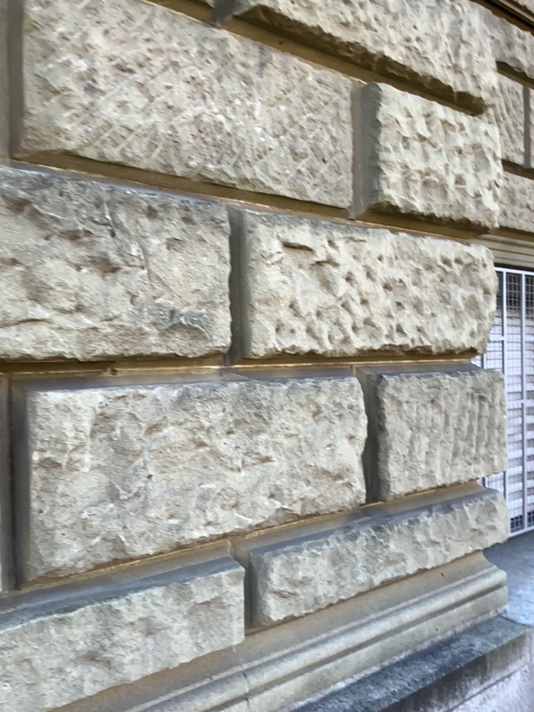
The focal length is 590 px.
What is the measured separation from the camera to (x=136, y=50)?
1.55 meters

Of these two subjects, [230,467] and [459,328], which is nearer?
[230,467]

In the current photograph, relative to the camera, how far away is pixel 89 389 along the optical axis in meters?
1.42

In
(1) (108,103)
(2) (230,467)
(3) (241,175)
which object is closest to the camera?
(1) (108,103)

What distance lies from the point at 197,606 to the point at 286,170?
1317mm

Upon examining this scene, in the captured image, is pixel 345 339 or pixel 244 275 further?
pixel 345 339

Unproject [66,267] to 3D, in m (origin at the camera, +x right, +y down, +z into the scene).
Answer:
(-0.46, -0.19, 1.36)

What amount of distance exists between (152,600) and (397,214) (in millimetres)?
1554

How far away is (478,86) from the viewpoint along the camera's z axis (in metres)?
2.50

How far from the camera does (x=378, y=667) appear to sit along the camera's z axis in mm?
1947

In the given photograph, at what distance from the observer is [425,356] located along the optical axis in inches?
89.6

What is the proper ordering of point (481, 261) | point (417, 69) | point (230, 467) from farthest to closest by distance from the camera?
point (481, 261) > point (417, 69) > point (230, 467)

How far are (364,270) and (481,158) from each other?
87cm

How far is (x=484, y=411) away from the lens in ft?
7.80

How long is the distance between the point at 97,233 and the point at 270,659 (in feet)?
4.29

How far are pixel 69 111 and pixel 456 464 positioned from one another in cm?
180

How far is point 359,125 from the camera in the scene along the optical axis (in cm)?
206

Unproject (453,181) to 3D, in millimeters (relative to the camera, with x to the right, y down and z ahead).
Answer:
(734, -656, 2303)

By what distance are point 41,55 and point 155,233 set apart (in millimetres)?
488

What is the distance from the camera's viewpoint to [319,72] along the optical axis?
197cm

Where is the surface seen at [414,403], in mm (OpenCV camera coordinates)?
(539, 200, 2133)

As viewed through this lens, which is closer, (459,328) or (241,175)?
(241,175)

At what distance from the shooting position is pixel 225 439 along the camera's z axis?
5.33 ft
